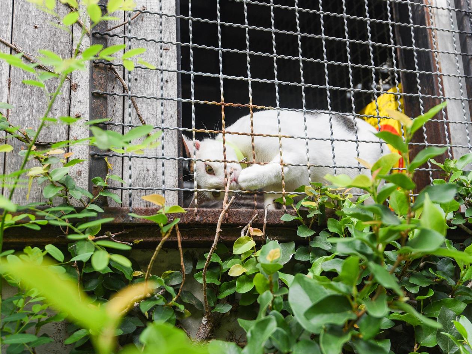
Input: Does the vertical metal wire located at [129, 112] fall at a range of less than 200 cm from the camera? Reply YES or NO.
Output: YES
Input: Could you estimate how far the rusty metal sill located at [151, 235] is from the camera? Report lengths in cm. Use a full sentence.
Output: The rusty metal sill located at [151, 235] lies at roughly 97.9 cm from the camera.
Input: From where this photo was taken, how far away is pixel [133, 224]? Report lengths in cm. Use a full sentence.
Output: Seen from the camera, pixel [133, 224] lies at a depth of 96.7 cm.
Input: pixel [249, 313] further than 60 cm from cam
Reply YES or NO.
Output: YES
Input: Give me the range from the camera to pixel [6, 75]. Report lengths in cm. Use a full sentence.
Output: Looking through the camera, pixel [6, 75] is about 106.4 cm away.
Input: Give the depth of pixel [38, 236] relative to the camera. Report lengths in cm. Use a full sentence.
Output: Pixel [38, 236] lies at roughly 93.2 cm from the camera.
